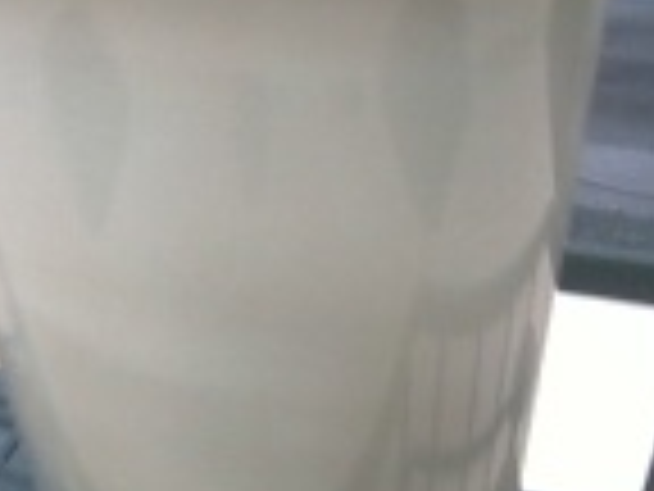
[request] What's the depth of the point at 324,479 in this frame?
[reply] Approx. 12.3cm.
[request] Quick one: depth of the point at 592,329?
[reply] Approx. 33.1cm.
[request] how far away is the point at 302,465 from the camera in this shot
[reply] Approx. 12.1cm.
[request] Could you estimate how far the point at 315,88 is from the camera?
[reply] Approx. 9.4cm.
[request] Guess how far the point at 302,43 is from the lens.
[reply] Approx. 9.2cm.
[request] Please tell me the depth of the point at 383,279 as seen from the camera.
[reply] Approx. 10.9cm.
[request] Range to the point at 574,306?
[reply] Approx. 34.2cm.
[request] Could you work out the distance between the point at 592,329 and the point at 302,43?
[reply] Approx. 25.9cm.
